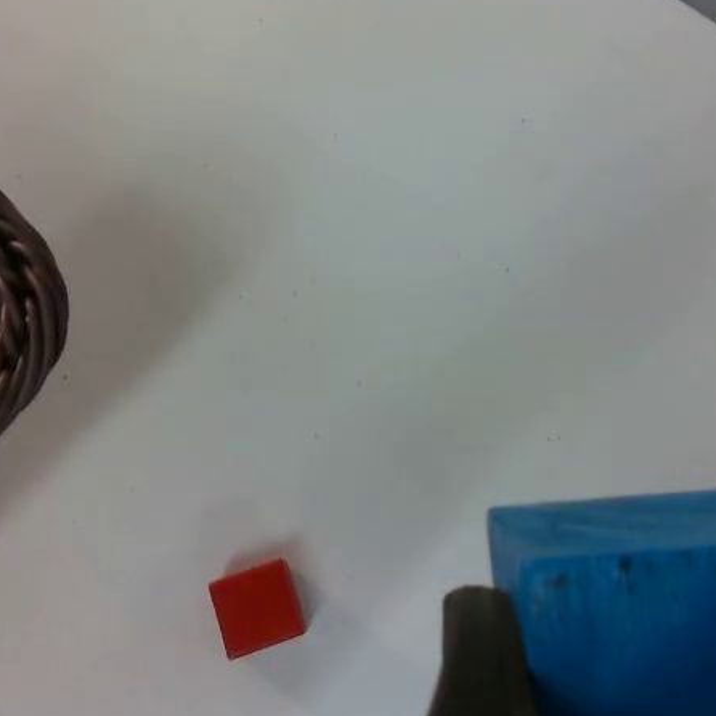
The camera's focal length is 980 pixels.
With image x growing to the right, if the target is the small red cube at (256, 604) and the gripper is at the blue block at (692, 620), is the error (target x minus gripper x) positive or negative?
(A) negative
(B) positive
A
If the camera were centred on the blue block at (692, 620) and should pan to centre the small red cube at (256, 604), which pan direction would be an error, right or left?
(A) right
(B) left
A
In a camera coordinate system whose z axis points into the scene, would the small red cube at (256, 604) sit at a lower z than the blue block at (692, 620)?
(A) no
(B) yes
A
